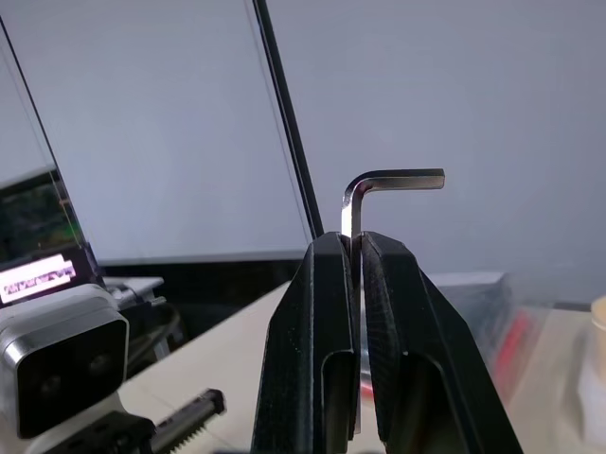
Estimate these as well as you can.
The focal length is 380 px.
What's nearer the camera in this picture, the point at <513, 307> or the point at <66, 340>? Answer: the point at <66, 340>
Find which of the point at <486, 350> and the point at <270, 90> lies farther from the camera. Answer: the point at <270, 90>
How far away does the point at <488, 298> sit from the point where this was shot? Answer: 0.454 m
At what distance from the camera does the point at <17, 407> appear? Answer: 0.133 m
